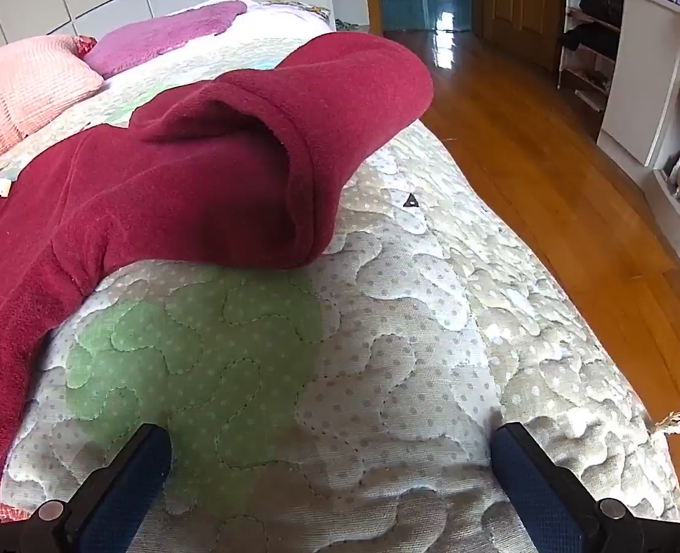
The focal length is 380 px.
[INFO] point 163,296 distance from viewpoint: 13 cm
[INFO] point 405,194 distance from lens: 18 cm
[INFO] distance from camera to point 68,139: 24 cm
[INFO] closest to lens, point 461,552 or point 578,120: Point 461,552
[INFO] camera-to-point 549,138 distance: 125 cm
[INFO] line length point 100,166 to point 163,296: 13 cm
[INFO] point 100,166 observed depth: 20 cm
